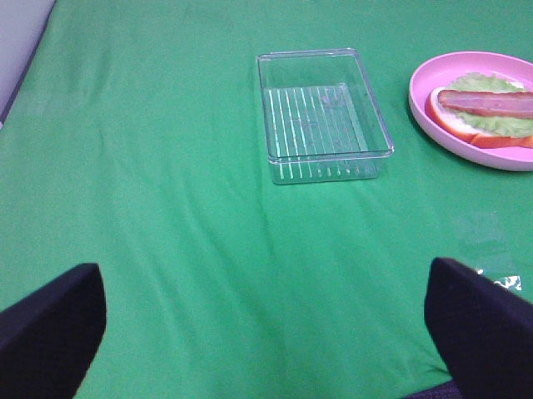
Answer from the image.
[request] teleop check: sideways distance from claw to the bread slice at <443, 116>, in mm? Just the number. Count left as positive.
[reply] -220
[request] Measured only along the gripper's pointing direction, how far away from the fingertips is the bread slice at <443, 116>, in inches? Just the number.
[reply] 15.2
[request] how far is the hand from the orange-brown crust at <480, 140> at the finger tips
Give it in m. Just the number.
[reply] 0.445
